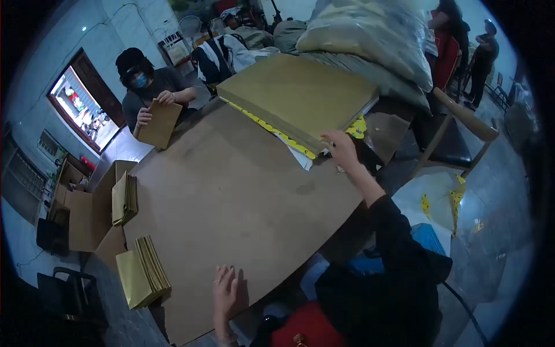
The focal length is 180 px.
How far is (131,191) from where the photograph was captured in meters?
0.72

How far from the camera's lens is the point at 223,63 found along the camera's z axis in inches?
41.29

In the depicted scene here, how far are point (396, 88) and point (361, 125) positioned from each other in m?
0.34

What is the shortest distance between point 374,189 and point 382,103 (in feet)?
1.83

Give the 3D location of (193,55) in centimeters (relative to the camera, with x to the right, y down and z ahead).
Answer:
(-56.8, -88.0, 96.9)

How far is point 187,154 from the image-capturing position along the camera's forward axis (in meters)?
0.77

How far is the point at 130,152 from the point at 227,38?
1979mm

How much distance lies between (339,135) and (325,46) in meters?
0.69

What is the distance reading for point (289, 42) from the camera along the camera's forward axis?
123.2 centimetres

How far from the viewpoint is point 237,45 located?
1.05m

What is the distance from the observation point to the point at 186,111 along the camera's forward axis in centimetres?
99.2

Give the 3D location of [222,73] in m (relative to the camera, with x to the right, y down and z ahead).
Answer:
(-0.356, -0.737, 1.077)

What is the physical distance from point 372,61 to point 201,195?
3.363 ft

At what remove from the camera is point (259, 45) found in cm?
120.9

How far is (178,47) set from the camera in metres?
1.96

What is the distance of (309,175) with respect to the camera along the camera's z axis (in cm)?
59.8

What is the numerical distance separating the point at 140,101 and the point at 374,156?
1.18m

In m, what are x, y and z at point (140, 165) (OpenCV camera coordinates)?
(-0.760, -0.065, 0.816)
